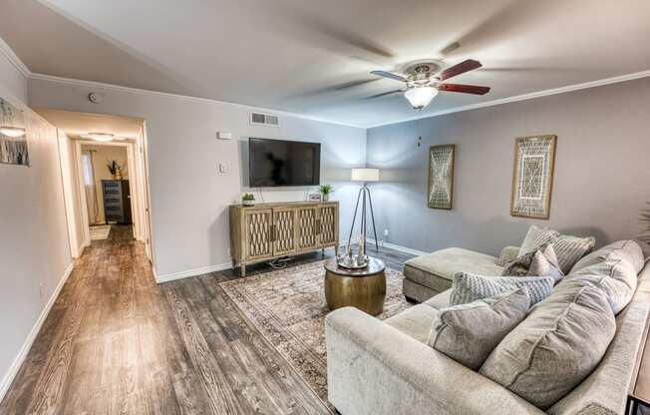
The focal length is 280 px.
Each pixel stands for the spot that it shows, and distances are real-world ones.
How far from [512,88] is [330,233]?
3260 mm

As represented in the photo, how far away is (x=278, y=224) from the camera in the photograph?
4.26 m

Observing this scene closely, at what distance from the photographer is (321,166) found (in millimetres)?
5277

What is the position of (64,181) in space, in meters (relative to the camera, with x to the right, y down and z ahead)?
(-4.14, -0.42, 4.48)

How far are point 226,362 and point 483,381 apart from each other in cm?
184

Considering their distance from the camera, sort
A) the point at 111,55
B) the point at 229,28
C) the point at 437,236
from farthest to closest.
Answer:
the point at 437,236 > the point at 111,55 > the point at 229,28

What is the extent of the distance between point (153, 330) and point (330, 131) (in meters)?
4.12

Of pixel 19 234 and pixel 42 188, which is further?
pixel 42 188

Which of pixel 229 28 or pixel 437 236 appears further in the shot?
pixel 437 236

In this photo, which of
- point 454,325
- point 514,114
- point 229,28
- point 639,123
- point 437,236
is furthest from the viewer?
point 437,236

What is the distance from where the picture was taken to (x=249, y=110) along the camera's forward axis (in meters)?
4.30

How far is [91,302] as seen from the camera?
125 inches

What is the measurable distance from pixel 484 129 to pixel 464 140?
305 millimetres

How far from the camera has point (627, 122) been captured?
2.96 m

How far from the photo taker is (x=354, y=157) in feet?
18.9

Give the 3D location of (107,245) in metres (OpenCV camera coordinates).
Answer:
(-4.43, 0.78, 5.73)

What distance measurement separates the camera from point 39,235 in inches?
110

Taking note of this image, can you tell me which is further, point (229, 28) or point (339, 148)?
point (339, 148)

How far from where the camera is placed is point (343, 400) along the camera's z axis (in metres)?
1.56

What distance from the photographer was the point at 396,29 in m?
2.03

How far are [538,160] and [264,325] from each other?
3.81 meters

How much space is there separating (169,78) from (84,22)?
1095mm

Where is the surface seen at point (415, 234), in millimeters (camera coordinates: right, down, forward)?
(1616, 491, 5051)
